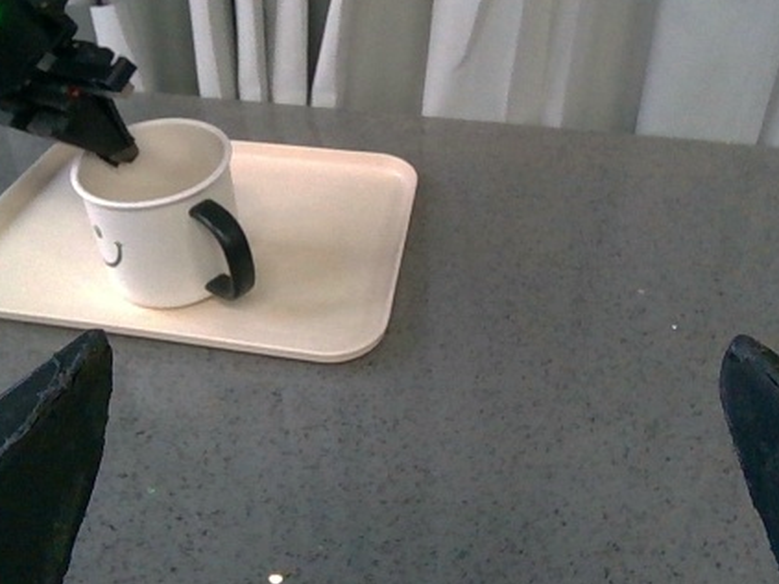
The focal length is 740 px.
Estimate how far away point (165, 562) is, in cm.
32.1
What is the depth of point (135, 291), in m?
0.460
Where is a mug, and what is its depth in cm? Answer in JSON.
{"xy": [157, 228], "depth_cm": 41.9}
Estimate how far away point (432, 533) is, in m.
0.333
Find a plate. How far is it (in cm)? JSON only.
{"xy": [322, 294], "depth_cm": 47.2}
